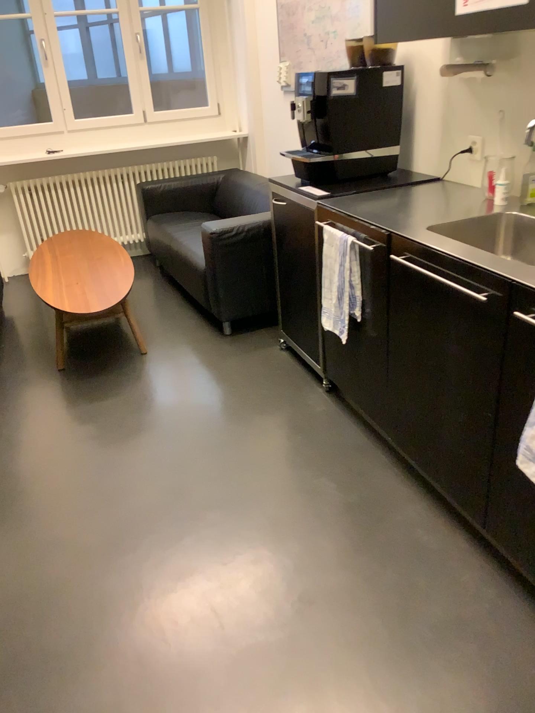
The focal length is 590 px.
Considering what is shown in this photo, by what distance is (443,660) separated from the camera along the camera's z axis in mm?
1514

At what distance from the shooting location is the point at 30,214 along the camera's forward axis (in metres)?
4.54

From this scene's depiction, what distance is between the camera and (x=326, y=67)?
338cm

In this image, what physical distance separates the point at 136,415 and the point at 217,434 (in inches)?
17.0

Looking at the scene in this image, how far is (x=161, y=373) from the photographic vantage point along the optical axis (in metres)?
3.07

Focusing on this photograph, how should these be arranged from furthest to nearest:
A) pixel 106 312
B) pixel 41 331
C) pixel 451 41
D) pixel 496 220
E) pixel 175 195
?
pixel 175 195 → pixel 41 331 → pixel 106 312 → pixel 451 41 → pixel 496 220

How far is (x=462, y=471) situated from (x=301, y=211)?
4.36ft

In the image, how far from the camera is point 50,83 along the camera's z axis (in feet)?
14.3

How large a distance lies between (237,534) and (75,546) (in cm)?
54

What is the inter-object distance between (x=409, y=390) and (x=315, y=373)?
3.11ft

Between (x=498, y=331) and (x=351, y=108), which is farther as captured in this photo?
(x=351, y=108)

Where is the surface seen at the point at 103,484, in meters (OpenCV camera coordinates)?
(-0.62, 0.52, 2.27)

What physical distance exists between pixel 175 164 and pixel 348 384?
312 centimetres

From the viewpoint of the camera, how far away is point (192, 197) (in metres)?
4.59

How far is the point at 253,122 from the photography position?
183 inches

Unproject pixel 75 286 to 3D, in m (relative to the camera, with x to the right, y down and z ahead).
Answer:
(-1.04, -0.34, 3.24)

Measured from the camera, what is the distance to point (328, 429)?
8.23 ft

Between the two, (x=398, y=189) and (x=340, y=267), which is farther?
(x=398, y=189)

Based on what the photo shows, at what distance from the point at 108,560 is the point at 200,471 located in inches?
20.1

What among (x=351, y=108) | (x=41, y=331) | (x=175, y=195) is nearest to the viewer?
(x=351, y=108)

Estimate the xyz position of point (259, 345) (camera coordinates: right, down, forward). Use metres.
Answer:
(-0.04, -0.02, 3.32)

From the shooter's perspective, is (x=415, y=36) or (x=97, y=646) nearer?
(x=97, y=646)

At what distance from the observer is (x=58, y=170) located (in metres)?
4.50
